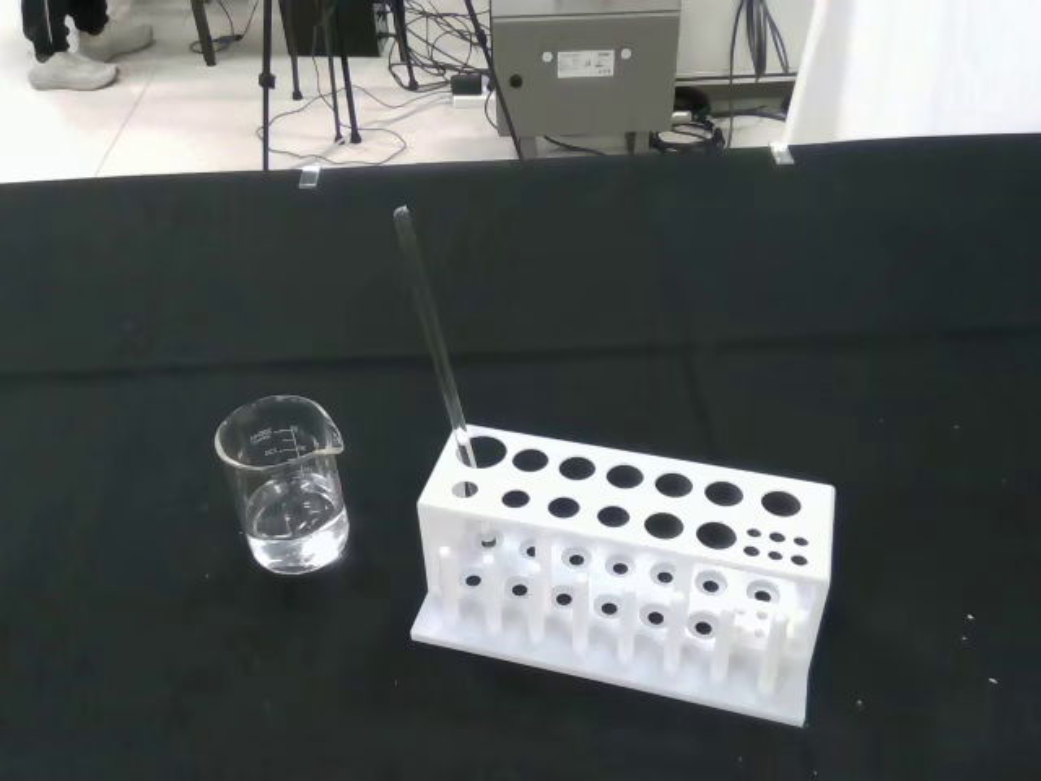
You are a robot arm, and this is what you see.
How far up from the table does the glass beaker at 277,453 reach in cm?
about 10.1cm

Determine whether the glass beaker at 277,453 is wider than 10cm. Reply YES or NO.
NO

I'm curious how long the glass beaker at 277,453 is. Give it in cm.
about 11.5cm

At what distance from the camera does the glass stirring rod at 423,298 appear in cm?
about 53.8cm

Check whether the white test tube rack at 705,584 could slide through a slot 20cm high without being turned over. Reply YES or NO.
YES

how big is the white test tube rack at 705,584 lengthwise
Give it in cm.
about 22.6cm

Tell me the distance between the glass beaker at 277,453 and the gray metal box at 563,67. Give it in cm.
about 202.0cm

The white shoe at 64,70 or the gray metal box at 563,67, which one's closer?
the gray metal box

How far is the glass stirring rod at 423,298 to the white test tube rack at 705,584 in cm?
about 22.3cm

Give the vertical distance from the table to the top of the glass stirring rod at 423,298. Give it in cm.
about 24.3cm

